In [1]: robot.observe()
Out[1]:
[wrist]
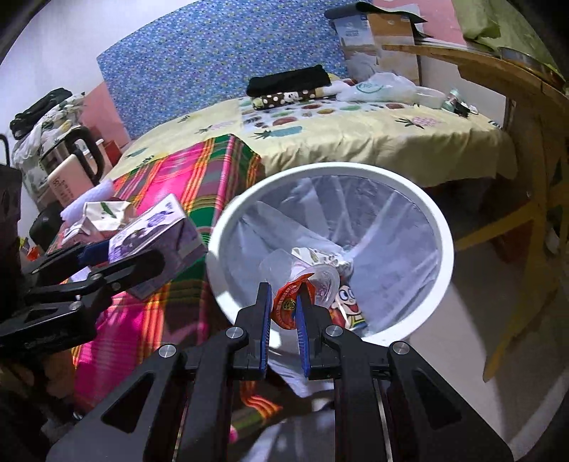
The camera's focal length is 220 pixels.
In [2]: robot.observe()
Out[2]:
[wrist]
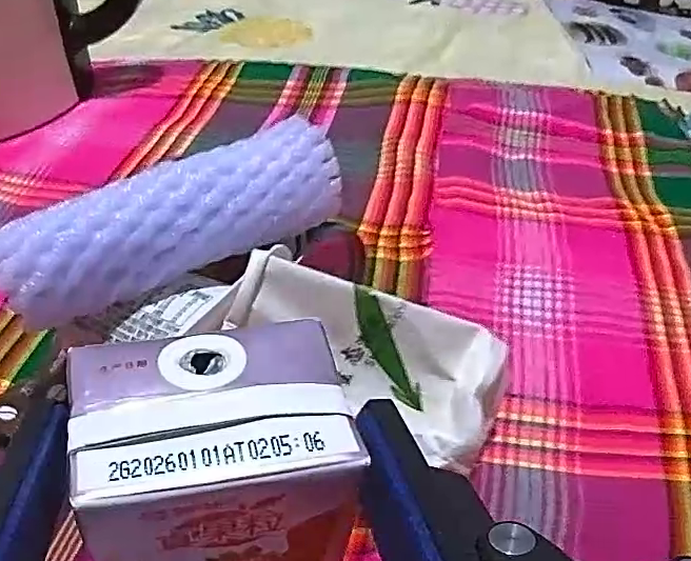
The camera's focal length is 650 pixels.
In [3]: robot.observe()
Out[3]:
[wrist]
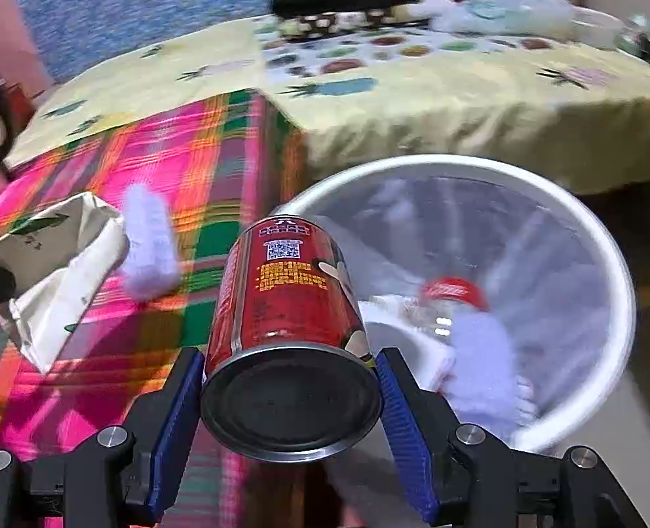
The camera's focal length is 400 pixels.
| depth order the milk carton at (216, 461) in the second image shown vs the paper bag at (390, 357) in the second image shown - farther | The paper bag. |
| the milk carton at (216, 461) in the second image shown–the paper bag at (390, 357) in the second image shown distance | 3in. |
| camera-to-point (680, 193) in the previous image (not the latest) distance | 13in. |
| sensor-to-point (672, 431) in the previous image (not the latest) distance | 8in. |
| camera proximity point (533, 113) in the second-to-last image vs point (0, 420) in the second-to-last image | Point (0, 420) in the second-to-last image. |
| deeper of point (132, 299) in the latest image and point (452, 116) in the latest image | Point (452, 116) in the latest image. |
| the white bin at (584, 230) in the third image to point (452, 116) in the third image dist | 15in. |
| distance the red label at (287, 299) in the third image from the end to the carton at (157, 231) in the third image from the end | 4in. |
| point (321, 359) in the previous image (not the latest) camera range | 5in. |
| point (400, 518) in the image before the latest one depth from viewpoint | 4in. |
